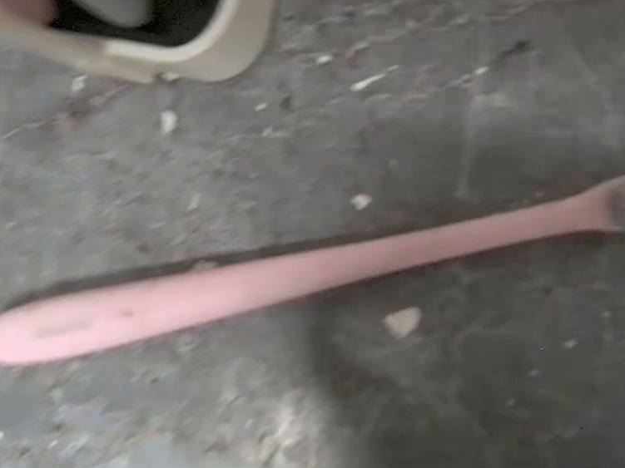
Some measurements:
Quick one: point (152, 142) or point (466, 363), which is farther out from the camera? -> Point (152, 142)
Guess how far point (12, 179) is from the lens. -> 16.5 centimetres
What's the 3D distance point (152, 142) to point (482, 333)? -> 9.4 centimetres
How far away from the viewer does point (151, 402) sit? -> 15.2 centimetres
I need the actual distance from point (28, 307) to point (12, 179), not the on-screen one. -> 3.4 centimetres
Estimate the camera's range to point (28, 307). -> 16.0 centimetres
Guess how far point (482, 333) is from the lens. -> 12.2 centimetres
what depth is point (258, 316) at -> 14.1 centimetres
